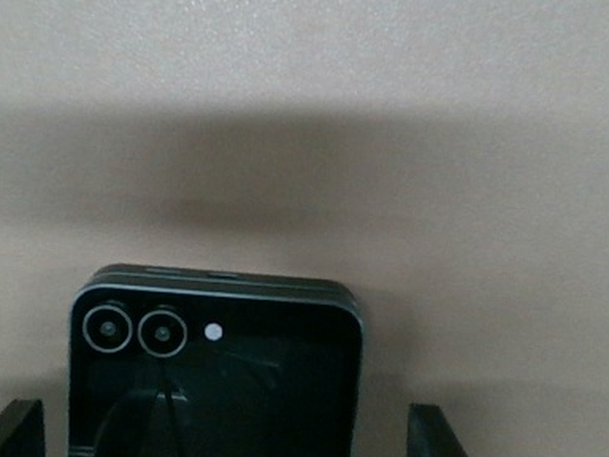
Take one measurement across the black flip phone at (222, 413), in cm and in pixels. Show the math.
Actual size ≈ 6.7 cm
Edges: (68, 411), (354, 416)
Apparent size = √((354 - 68)² + (416 - 411)²) = 286 px
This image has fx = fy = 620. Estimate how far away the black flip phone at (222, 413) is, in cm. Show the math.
Depth = focal length × actual size / apparent size = 620 × 6.7 / 286 = 14.5 cm
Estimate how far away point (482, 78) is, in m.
0.148
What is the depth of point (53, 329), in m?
0.162
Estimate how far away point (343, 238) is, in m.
0.156
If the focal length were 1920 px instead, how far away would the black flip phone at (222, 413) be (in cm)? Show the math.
Depth = focal length × actual size / apparent size = 1920 × 6.7 / 286 = 45.0 cm
